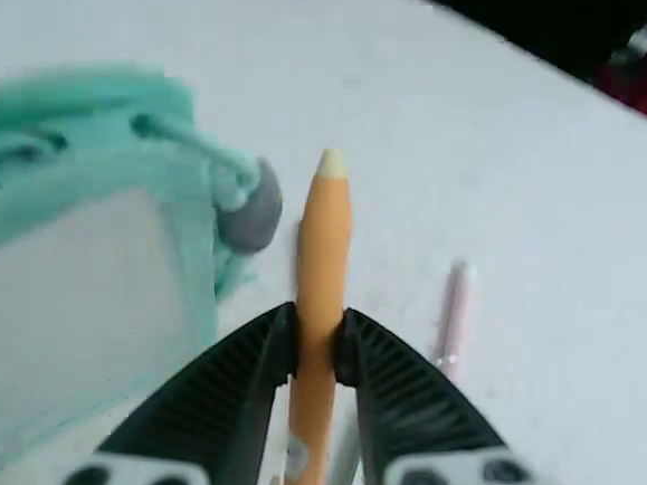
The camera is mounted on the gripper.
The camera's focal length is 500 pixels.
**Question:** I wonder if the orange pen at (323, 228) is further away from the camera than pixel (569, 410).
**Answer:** No

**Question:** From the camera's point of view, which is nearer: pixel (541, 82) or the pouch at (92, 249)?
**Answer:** The pouch at (92, 249)

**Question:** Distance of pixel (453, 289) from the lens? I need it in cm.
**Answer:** Approximately 29.7 centimetres

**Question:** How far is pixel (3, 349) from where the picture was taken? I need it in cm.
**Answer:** Approximately 25.2 centimetres

